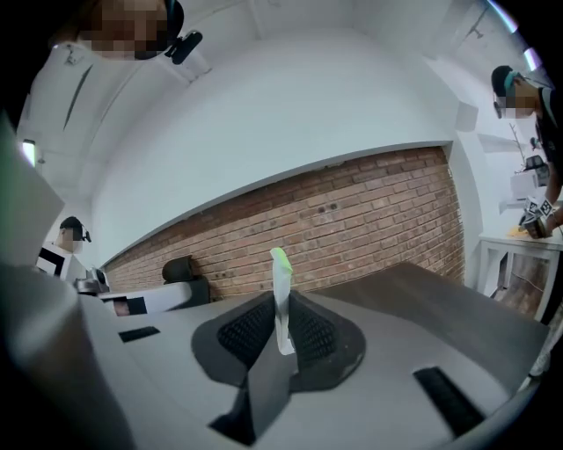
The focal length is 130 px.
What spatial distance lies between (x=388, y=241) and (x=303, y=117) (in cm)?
81.1

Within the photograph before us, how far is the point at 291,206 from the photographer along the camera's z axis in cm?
72.2

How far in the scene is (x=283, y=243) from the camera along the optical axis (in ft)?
2.408

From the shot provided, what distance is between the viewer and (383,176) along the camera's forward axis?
0.625 m

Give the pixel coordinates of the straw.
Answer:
(281, 294)

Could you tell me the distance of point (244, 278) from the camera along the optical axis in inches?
30.74

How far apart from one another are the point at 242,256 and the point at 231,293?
28.7 centimetres

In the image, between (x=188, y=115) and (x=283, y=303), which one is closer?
(x=283, y=303)

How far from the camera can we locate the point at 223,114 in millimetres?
647

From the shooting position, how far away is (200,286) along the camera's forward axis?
0.698 meters

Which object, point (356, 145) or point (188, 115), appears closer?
point (356, 145)

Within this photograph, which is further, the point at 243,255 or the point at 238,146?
the point at 243,255

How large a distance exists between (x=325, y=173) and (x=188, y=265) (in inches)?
38.72

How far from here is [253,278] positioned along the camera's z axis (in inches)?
30.33

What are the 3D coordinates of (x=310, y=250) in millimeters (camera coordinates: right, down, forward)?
(155, 130, 708)

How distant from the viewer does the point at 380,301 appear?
1.373 feet

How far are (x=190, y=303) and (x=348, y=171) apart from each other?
1228 millimetres

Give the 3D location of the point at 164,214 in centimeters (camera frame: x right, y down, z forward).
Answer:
(-82.3, -7.9, 74.4)
